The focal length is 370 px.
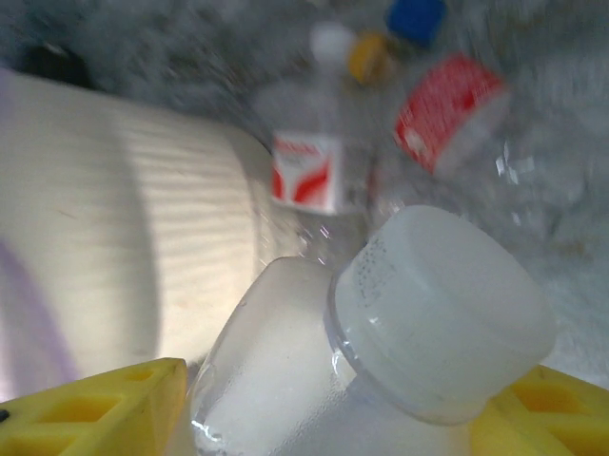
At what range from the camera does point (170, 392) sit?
0.242 feet

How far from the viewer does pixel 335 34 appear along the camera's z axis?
24.4 cm

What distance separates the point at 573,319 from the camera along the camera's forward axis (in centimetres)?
21.5

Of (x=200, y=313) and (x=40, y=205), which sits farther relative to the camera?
(x=200, y=313)

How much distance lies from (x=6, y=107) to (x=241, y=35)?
241 millimetres

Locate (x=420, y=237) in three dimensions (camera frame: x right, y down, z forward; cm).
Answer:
(2.0, 0.2, 6.6)

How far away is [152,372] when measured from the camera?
7.8 centimetres

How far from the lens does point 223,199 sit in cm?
26.4

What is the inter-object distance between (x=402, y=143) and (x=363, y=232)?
76 millimetres

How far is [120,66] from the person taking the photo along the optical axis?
49.0cm

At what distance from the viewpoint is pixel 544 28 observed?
210 millimetres

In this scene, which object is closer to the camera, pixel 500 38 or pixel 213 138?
pixel 500 38

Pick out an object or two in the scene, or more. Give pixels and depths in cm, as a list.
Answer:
- white screw cap (438, 313): 5.8 cm

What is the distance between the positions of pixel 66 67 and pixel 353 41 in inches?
18.44

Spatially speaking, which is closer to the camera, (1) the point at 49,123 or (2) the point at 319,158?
(1) the point at 49,123

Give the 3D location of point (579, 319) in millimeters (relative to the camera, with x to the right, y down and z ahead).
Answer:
(159, 53, 214)

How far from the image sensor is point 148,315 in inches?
8.30

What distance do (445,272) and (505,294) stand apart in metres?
0.01
